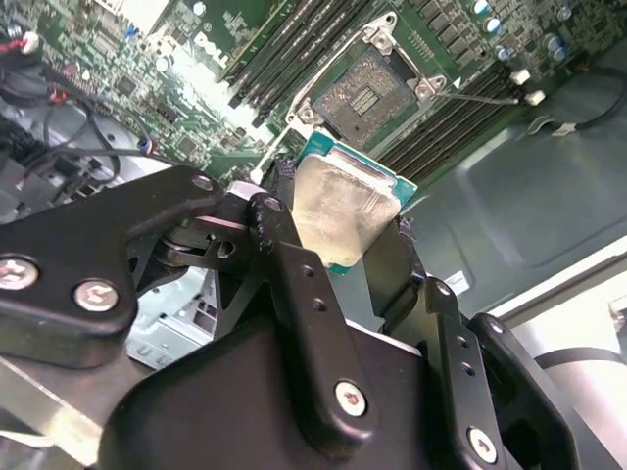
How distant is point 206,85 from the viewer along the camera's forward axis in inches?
10.98

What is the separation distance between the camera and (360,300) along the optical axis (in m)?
0.30

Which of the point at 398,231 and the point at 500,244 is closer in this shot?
the point at 398,231

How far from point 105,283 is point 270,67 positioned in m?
0.24

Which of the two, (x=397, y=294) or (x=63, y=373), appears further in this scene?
(x=397, y=294)

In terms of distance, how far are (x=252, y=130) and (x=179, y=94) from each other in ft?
0.19

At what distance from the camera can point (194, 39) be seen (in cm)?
26.1

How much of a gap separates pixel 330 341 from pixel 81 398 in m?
0.04

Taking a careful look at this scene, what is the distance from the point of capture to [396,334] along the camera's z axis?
0.12 metres

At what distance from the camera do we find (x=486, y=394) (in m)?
0.08

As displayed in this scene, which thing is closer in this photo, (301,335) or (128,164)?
(301,335)

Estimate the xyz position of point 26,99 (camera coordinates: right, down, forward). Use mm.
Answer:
(-200, -94, 270)

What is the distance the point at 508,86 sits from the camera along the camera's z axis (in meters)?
0.27

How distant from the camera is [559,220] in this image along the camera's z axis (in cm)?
21.3

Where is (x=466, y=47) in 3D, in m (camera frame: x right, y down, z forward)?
(0.105, -0.125, 0.260)

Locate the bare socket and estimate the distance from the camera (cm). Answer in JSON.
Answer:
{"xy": [364, 94], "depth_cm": 27.7}

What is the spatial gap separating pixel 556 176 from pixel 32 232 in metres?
0.26

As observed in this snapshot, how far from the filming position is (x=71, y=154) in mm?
282
